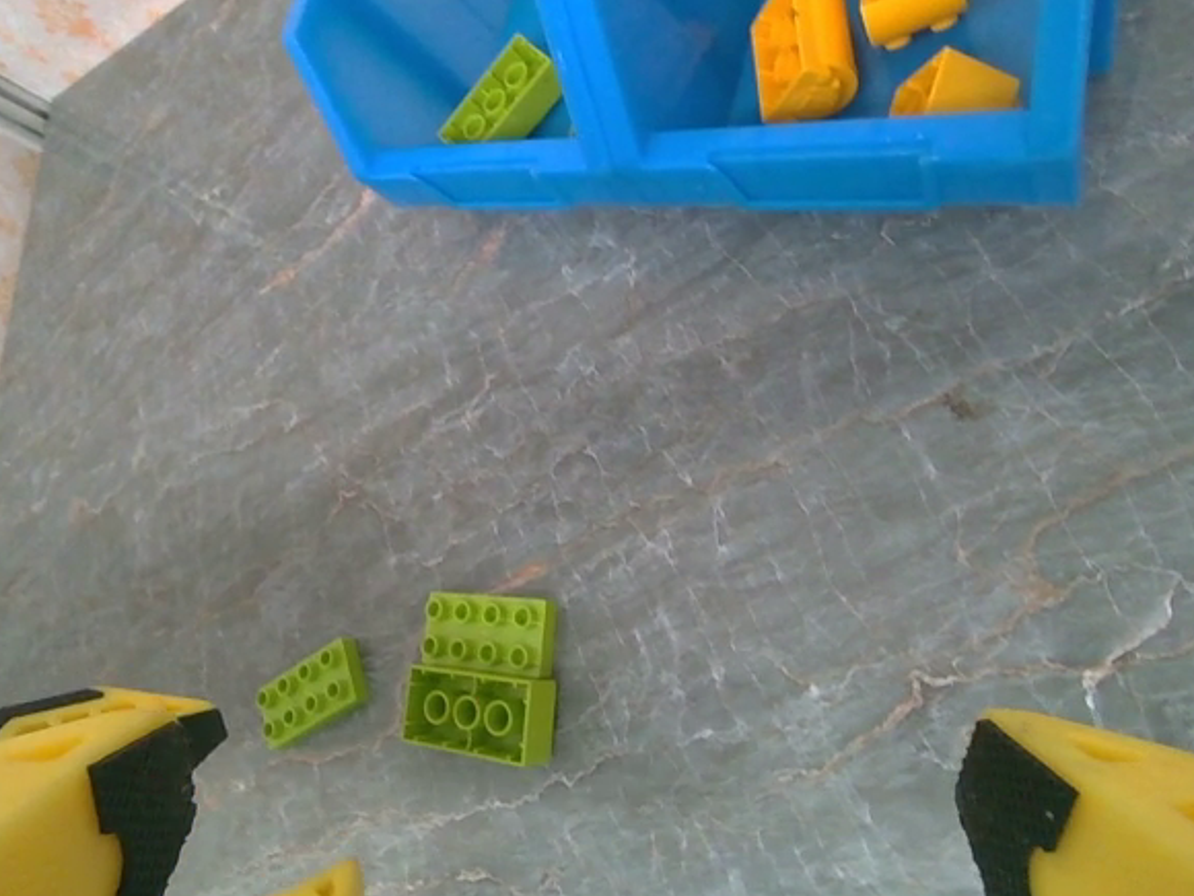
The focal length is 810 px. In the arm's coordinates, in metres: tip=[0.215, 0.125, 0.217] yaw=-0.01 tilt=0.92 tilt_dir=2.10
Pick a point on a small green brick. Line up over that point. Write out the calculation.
Small green brick: at (309, 691)
Where the gripper would land: (926, 708)
Offset right in the image ≈ -0.279 m
Offset up in the image ≈ 0.005 m
Image right, in the arm's axes = (cos(yaw), sin(yaw)) = (cos(-0.01), sin(-0.01)) = (1.000, -0.010)
Image up, in the arm's axes = (-sin(yaw), cos(yaw)) = (0.010, 1.000)
Move = offset right · image right + offset up · image up = -0.279 · (1.000, -0.010) + 0.005 · (0.010, 1.000) = (-0.279, 0.008) m
New position = tip + move = (0.215, 0.125) + (-0.279, 0.008) = (-0.064, 0.133) m
Length of the move = √((-0.279)² + 0.008²) = 0.279 m
Lined up to begin with (within 0.02 m)? 0.279 ≥ 0.02, so no
